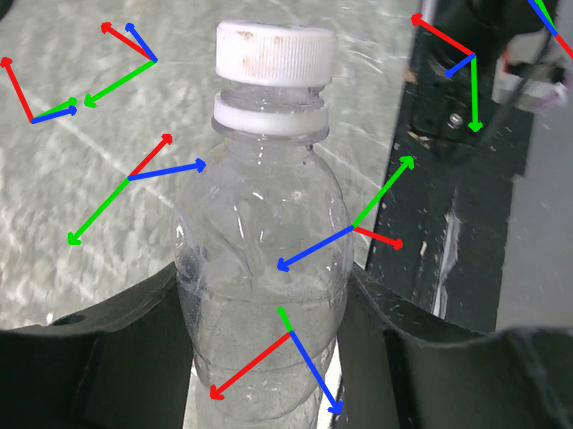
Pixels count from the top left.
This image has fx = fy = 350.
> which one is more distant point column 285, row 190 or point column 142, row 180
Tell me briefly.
Point column 142, row 180 is the more distant one.
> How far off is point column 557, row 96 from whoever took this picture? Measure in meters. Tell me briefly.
Depth: 0.334 m.
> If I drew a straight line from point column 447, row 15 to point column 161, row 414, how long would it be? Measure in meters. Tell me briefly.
Approximately 0.373 m.
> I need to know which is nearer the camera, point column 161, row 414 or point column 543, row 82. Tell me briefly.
Point column 161, row 414 is in front.
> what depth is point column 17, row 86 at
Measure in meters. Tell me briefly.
Point column 17, row 86 sits about 0.339 m away.
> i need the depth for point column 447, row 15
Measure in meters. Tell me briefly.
Depth: 0.316 m.
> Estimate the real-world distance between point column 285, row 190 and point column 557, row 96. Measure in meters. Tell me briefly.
About 0.374 m apart.
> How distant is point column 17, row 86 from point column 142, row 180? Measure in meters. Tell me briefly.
It comes to 0.161 m.
